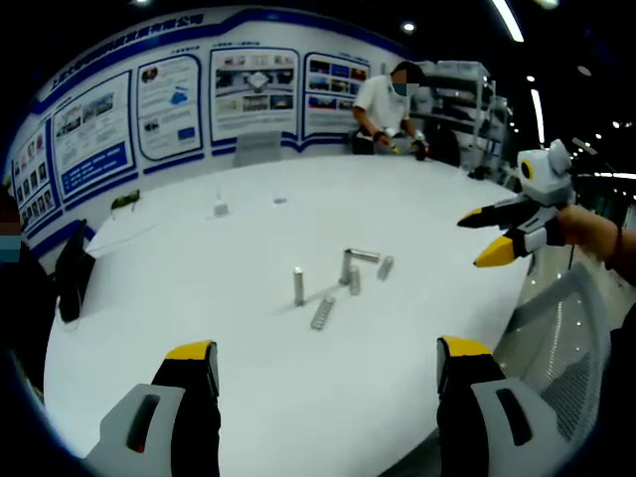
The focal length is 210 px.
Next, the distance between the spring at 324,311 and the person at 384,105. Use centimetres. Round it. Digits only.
162

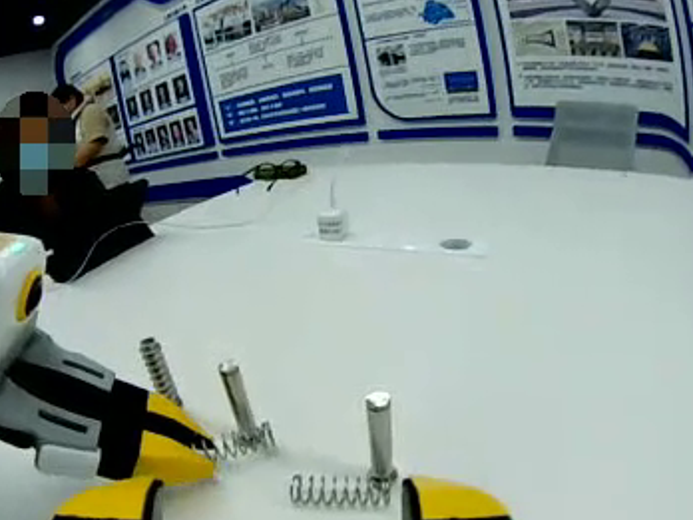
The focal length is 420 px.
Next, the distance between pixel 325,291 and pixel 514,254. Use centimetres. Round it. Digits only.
22

